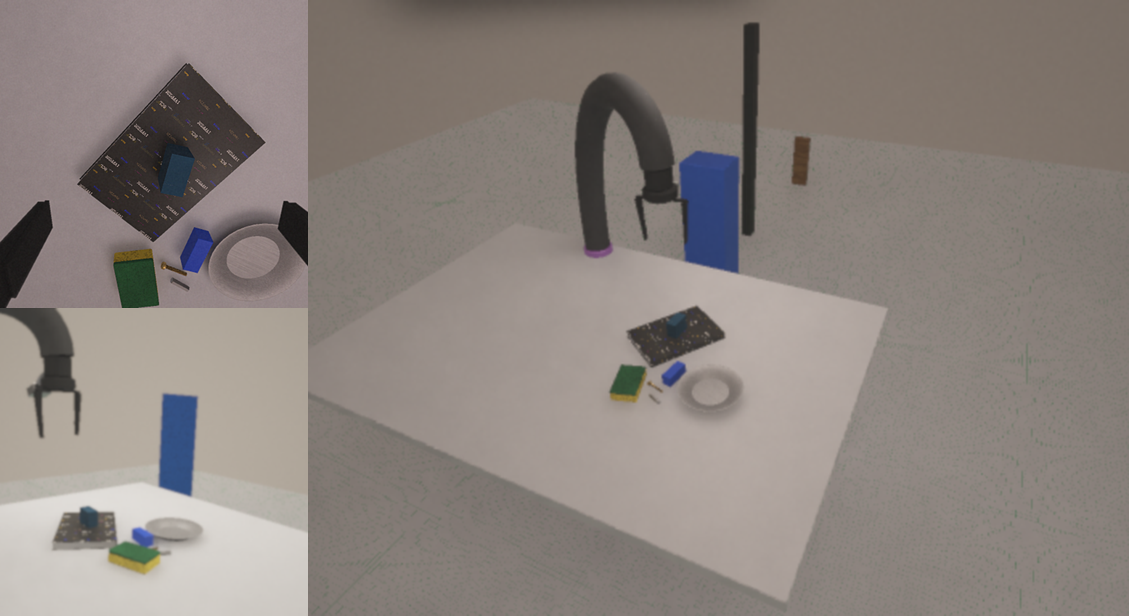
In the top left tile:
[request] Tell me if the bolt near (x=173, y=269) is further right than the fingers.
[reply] Yes
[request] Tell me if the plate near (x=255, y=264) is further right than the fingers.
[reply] Yes
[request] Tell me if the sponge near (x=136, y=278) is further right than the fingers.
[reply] No
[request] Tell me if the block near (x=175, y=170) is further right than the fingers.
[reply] Yes
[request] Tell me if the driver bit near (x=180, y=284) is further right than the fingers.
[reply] Yes
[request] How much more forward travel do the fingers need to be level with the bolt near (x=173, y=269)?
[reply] About 227 mm along the axis.
